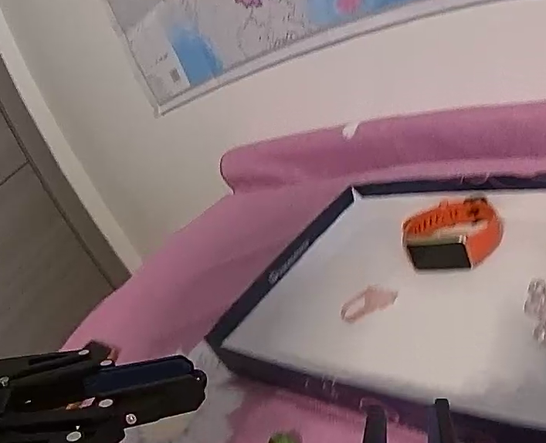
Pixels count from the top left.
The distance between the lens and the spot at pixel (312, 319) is 31.5 cm.
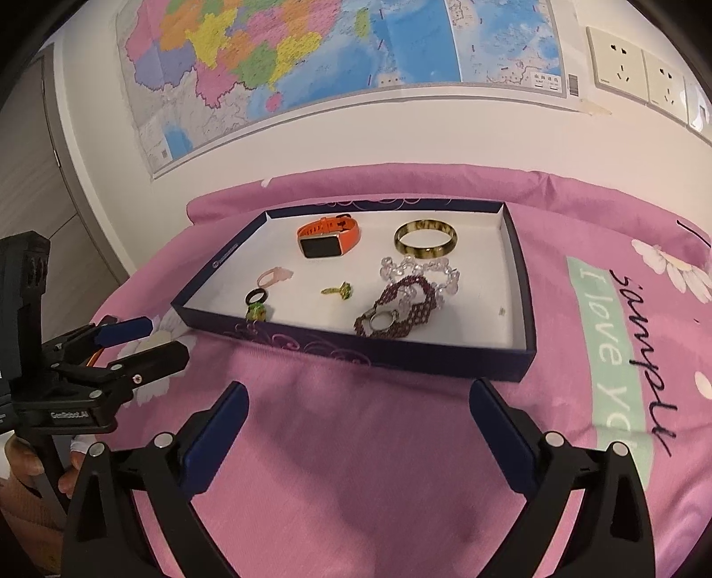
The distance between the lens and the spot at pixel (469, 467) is 11.1 cm.
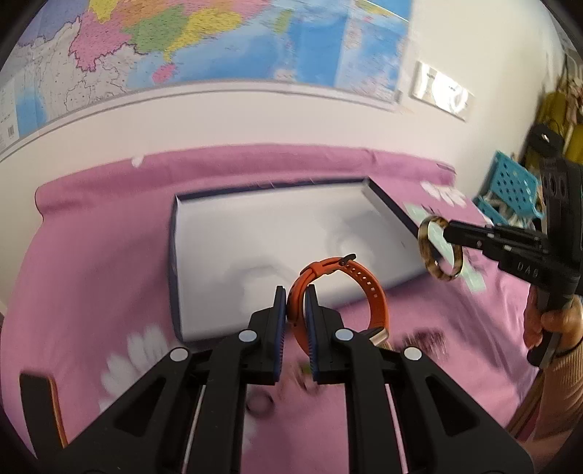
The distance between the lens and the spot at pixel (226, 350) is 6.4 cm.
